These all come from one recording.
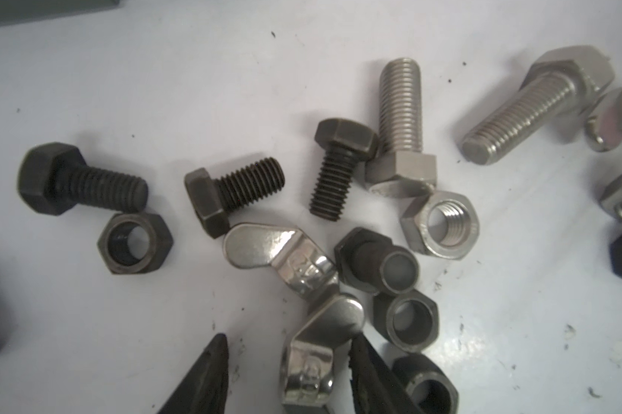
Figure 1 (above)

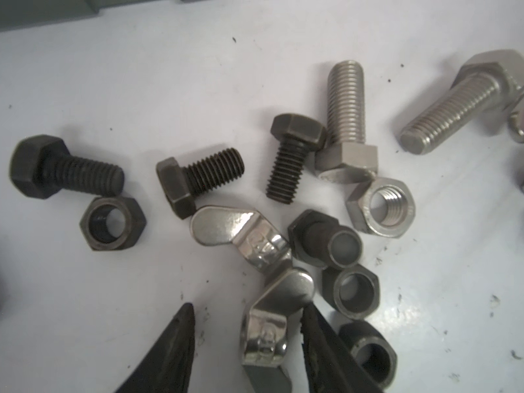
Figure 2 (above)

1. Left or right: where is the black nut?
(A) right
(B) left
B
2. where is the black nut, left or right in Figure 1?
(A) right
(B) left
B
